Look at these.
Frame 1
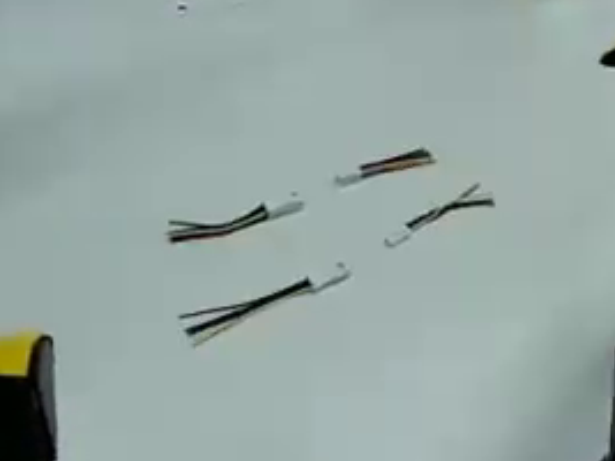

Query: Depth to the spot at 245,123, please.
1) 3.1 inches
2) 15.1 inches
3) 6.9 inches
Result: 2)
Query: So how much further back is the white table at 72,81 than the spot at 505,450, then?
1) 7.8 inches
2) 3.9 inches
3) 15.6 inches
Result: 1)
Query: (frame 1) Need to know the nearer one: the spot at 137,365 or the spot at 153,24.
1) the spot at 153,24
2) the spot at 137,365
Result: 2)
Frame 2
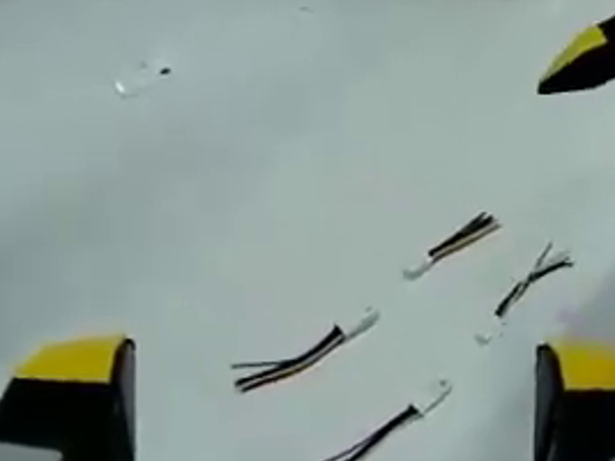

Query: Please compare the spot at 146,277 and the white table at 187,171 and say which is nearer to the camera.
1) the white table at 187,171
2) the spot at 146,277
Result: 2)
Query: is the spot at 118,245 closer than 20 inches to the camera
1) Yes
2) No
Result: 1)
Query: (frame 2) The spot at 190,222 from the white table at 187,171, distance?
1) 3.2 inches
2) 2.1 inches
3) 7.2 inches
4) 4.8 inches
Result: 2)
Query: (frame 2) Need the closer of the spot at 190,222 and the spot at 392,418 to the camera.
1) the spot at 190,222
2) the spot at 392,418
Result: 2)
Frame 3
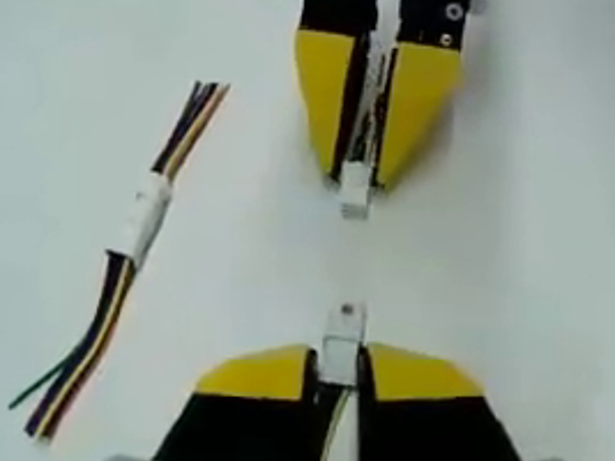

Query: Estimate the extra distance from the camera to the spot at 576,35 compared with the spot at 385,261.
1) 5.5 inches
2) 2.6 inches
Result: 2)
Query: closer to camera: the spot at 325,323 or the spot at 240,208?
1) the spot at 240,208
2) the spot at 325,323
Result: 2)
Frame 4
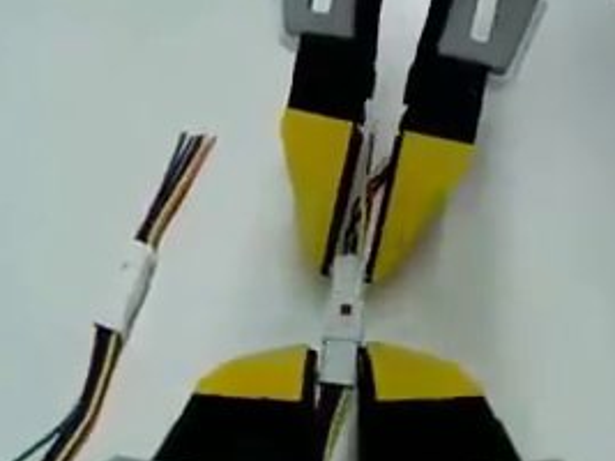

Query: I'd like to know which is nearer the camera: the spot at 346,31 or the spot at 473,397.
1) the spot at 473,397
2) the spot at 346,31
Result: 1)
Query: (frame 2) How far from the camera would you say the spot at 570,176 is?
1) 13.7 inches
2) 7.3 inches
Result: 1)
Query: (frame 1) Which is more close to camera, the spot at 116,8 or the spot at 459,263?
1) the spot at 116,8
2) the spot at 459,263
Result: 2)
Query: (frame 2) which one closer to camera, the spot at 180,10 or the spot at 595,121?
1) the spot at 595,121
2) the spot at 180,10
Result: 1)
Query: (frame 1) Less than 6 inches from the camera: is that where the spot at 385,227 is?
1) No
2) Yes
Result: 1)
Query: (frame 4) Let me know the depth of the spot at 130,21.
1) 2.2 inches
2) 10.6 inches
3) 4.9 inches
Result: 2)
